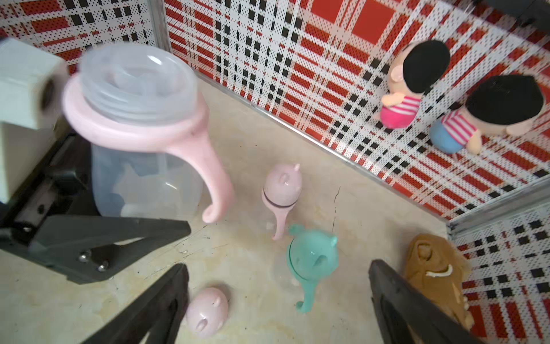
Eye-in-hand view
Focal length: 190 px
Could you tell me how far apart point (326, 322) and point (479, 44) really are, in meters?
0.606 meters.
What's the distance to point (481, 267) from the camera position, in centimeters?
54.2 centimeters.
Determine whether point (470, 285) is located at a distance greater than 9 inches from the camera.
Yes.
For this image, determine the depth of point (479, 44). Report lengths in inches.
15.4 inches.
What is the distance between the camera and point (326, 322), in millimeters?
380 millimeters.
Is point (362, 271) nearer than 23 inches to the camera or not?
Yes.
